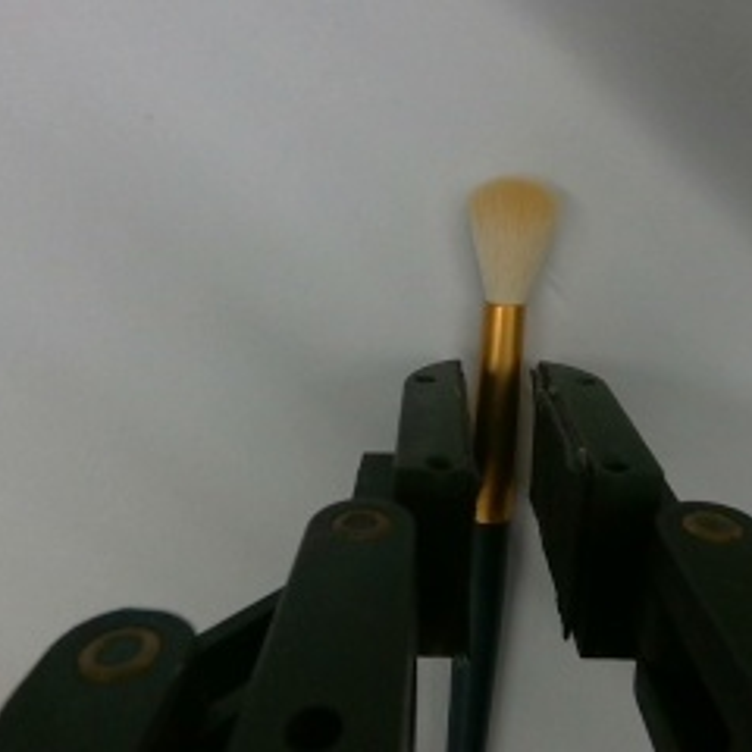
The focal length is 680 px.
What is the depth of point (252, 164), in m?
0.103
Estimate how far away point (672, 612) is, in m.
0.063
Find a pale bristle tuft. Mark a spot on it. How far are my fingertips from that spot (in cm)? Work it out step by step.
Where the fingertips would meet: pixel (494, 415), depth ≈ 11.2 cm
Pale bristle tuft: pixel (512, 202), depth ≈ 9.9 cm
Ahead = object depth − fingertip depth = 9.9 − 11.2 = -1.3 cm
Right of the fingertips ≈ 0.2 cm
Down from the fingertips ≈ -3.2 cm
Distance = √(ahead² + right² + down²) = √((-1.3)² + 0.2² + (-3.2)²) = 3.5 cm
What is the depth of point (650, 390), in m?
0.109
